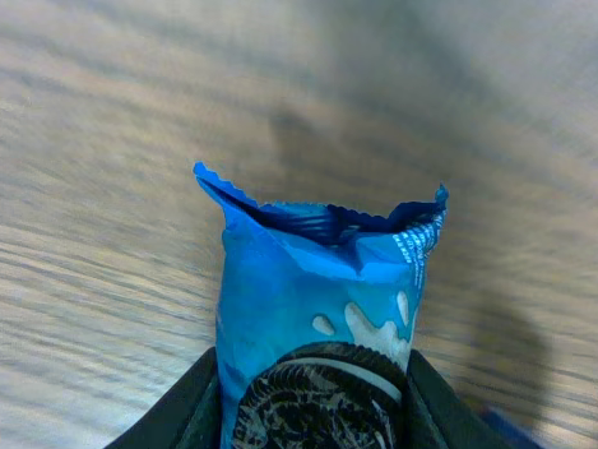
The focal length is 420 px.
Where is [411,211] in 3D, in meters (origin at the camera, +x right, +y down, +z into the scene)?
(0.023, -0.003, 0.084)

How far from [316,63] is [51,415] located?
146 mm

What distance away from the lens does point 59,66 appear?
0.15 m

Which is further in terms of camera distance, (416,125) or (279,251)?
(416,125)

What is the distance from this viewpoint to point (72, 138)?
14.5cm

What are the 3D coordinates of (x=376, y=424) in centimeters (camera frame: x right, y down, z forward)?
(1.4, 3.5, 7.1)

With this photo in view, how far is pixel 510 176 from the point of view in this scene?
0.14 m

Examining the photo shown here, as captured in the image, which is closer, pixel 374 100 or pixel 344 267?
pixel 344 267

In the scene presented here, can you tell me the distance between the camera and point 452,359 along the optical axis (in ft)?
0.43

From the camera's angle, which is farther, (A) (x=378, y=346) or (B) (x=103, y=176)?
(B) (x=103, y=176)

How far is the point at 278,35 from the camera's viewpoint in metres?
0.15

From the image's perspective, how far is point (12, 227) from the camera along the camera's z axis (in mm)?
141

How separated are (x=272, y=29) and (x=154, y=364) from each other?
12.2cm

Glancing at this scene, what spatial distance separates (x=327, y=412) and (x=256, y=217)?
1.46 inches

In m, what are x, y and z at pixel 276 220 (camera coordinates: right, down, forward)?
(-0.004, -0.001, 0.081)

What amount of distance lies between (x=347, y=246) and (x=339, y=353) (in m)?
0.02

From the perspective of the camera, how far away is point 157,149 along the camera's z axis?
14.4 cm

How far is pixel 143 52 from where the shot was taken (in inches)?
5.86

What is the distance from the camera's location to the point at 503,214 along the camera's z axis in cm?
13.8

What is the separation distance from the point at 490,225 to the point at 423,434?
0.295ft

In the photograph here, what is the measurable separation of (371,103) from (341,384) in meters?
0.10
